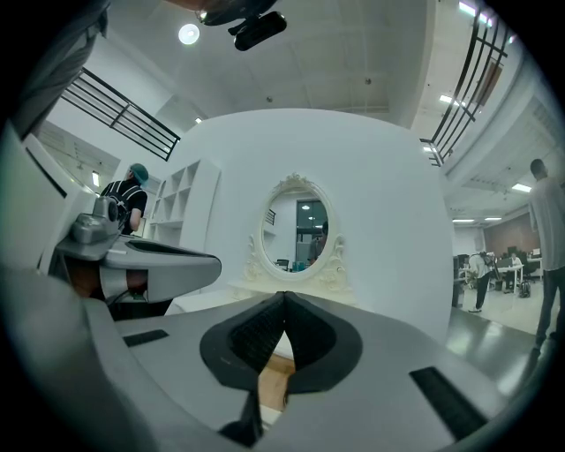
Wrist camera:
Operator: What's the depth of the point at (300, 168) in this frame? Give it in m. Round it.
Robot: roughly 0.88m
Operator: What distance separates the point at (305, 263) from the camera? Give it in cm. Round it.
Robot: roughly 75cm
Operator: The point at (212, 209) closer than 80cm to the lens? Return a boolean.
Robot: false
